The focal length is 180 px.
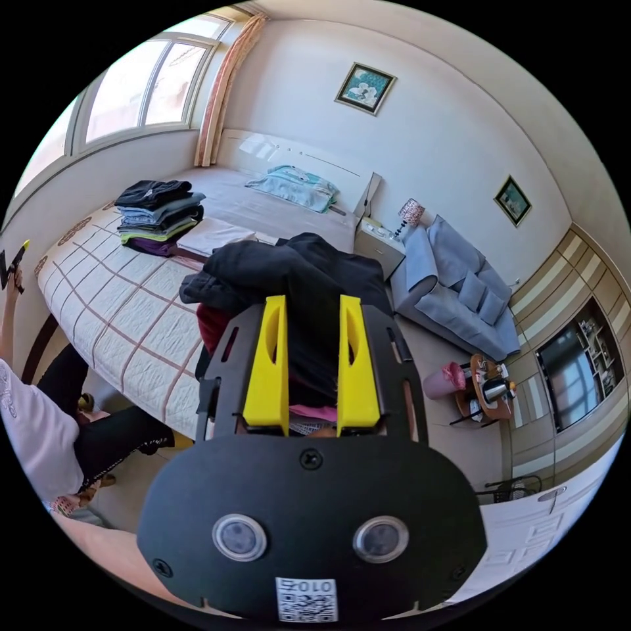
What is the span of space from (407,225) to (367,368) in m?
2.370

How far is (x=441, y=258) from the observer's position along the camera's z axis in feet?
5.656

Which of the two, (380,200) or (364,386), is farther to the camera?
(380,200)

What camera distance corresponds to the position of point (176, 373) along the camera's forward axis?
0.411m

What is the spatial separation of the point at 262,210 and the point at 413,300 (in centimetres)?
150.0

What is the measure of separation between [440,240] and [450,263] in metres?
0.287

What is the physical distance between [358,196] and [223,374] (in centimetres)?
226.6

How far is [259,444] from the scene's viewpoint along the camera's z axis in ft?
0.155

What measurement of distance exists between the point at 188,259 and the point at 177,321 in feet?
0.937

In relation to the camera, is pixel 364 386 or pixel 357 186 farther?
pixel 357 186

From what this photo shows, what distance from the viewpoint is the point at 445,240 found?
167.4 centimetres

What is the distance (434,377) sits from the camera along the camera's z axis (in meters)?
1.357

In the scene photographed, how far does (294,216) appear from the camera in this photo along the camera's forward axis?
49.61 inches

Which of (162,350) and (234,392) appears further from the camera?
(162,350)

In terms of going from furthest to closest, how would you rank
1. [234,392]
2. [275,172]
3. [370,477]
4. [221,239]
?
1. [275,172]
2. [221,239]
3. [234,392]
4. [370,477]

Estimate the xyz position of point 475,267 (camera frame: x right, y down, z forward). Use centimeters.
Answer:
(202.1, -68.3, 175.3)

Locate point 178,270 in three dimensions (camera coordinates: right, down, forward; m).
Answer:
(-0.551, -0.205, 0.601)

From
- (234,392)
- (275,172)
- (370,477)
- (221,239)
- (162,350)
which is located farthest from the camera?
(275,172)

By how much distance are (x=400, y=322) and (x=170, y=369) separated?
1830mm

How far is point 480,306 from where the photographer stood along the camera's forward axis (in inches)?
70.17

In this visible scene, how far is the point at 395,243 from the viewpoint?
1.847m

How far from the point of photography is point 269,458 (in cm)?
4.4

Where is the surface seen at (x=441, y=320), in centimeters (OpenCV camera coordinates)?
(124.8, -1.5, 158.9)
